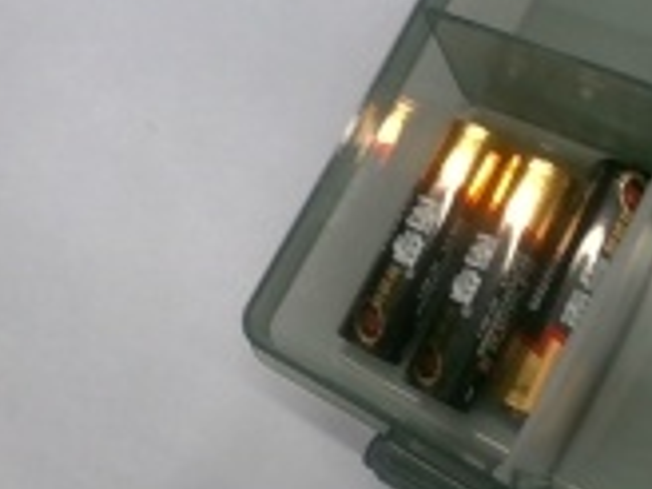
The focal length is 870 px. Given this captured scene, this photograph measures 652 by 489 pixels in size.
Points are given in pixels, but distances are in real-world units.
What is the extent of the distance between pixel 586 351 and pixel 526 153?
0.049m

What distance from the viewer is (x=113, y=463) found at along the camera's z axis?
0.634 feet

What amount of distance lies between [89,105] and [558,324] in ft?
0.439

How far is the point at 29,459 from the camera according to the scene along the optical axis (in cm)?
20.1

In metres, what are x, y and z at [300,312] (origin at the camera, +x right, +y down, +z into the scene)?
(-0.004, 0.011, 0.147)

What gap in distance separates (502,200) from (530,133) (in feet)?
0.061

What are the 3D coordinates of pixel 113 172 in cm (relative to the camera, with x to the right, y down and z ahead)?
(-5.3, -1.8, 21.5)

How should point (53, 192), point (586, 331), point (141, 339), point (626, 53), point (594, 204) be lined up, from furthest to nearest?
point (53, 192), point (141, 339), point (626, 53), point (594, 204), point (586, 331)

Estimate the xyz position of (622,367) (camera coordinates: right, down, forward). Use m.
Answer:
(0.055, 0.023, 0.163)

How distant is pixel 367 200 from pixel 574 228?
38mm

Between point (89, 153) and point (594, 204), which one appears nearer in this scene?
point (594, 204)

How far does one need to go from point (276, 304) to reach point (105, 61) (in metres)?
0.111

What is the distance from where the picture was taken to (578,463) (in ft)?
0.528

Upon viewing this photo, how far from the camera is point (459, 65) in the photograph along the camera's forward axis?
161mm

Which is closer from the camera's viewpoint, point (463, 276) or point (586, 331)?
point (586, 331)

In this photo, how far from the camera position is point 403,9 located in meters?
0.199

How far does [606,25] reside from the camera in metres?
0.181

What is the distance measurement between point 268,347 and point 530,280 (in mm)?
51

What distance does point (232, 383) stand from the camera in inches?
7.42

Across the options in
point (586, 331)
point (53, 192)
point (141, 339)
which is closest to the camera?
point (586, 331)

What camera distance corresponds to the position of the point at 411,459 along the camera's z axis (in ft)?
0.446

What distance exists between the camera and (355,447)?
6.91 inches

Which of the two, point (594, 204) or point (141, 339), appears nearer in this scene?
point (594, 204)
